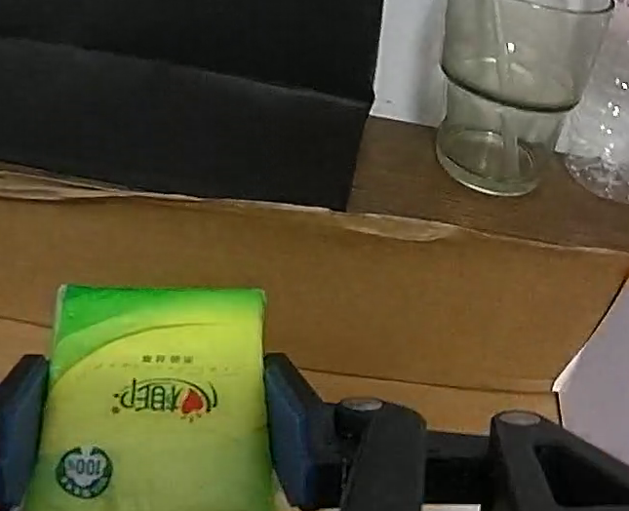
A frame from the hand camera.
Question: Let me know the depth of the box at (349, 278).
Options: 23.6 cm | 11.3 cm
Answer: 23.6 cm

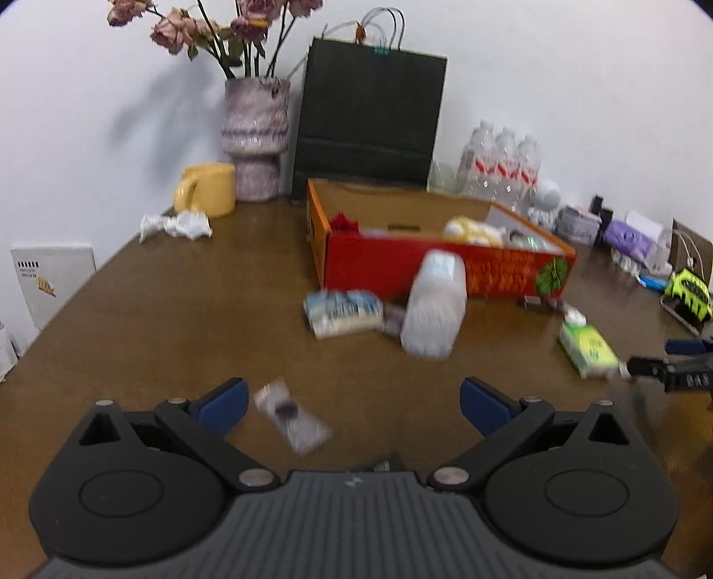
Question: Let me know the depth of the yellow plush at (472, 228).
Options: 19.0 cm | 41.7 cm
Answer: 41.7 cm

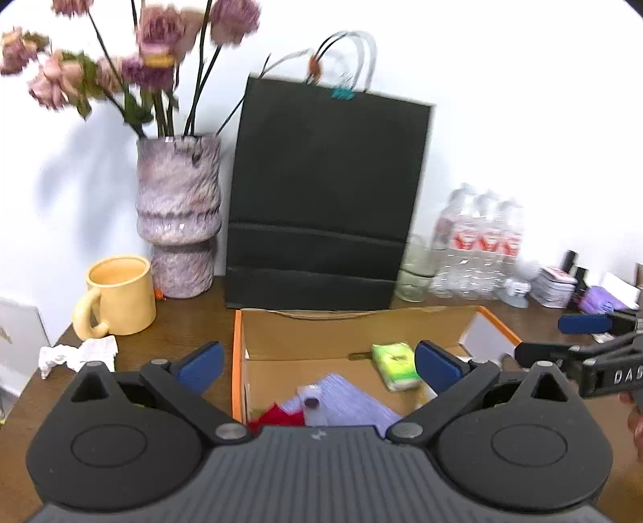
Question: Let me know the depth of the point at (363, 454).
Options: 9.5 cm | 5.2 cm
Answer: 5.2 cm

